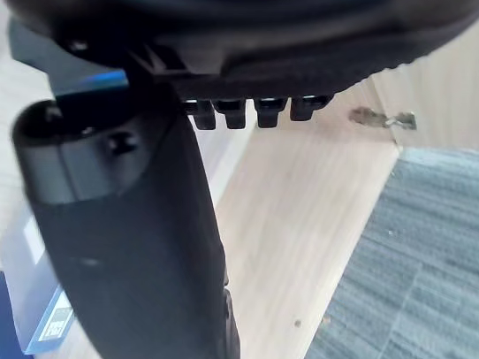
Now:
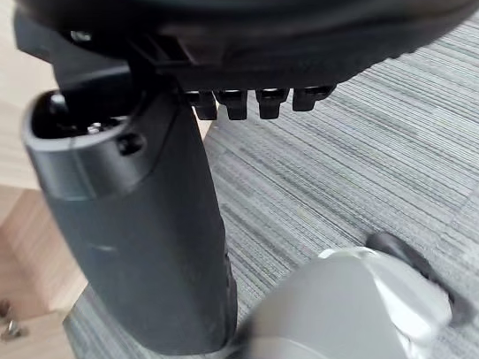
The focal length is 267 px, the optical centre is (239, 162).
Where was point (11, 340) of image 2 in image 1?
out of view
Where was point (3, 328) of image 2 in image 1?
out of view
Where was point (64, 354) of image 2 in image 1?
out of view
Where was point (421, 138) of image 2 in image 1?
out of view
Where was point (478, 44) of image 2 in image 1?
out of view
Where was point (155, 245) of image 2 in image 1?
on the gripper
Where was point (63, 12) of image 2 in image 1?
on the gripper
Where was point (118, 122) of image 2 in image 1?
on the gripper
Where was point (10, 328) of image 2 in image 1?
out of view
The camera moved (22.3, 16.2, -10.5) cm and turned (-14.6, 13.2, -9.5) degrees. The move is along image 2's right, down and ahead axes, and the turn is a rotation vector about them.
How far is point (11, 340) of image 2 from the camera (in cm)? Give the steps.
Match in image 1: out of view, so can't triangulate
Estimated depth ~ 56.4 cm
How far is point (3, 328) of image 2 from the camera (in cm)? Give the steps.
Match in image 1: out of view, so can't triangulate
Estimated depth ~ 57.0 cm
